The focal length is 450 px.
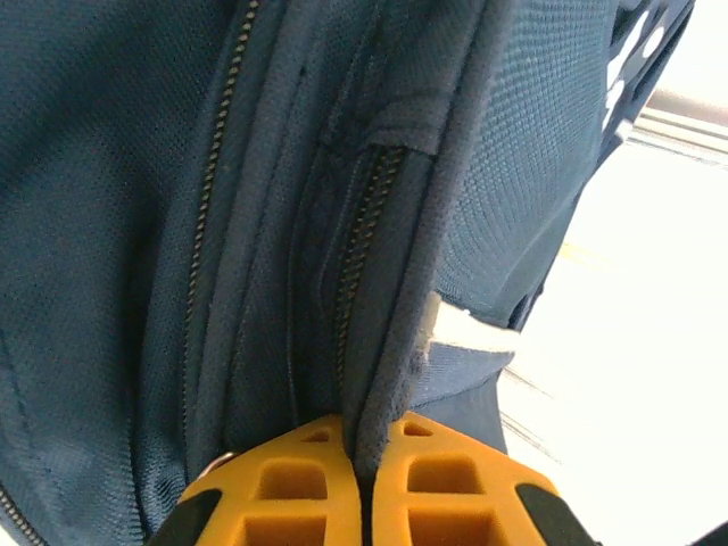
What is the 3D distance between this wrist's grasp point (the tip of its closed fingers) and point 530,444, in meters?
0.702

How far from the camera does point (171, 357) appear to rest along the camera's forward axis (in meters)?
0.091

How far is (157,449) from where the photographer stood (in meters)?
0.100

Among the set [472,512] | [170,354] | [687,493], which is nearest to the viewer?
[472,512]

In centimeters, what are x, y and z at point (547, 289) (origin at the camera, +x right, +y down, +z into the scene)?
(31.6, 3.3, 74.2)

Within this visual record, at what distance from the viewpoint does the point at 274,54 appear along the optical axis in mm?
68

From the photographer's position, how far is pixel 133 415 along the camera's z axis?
0.099 metres

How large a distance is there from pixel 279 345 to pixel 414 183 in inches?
1.62

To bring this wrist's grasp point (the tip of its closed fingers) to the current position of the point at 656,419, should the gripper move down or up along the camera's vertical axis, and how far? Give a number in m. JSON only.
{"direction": "down", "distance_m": 0.182}

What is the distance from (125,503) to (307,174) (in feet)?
0.288

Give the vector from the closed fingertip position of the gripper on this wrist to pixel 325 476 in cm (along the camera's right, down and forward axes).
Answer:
(-0.6, -0.3, -2.6)

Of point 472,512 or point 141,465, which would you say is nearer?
point 472,512

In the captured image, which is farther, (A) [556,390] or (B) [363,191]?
(A) [556,390]

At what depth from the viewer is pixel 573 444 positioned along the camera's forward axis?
0.672 m

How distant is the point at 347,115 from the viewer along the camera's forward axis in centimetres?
7.6

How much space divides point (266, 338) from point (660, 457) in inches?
29.38

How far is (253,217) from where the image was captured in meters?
0.075

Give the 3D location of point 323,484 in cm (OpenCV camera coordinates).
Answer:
(-0.6, 3.5, 7.1)

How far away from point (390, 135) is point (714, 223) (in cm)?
81.0

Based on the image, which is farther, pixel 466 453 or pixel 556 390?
pixel 556 390

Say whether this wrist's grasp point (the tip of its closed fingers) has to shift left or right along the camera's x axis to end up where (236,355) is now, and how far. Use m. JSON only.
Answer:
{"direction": "left", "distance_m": 0.024}

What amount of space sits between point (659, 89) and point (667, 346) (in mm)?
427

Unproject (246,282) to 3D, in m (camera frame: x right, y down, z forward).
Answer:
(-0.020, 0.002, 0.078)

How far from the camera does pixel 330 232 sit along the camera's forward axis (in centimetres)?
7.9

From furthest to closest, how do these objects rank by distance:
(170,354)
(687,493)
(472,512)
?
(687,493) → (170,354) → (472,512)

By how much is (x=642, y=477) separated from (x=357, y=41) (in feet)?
2.503

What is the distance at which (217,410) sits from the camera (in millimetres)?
85
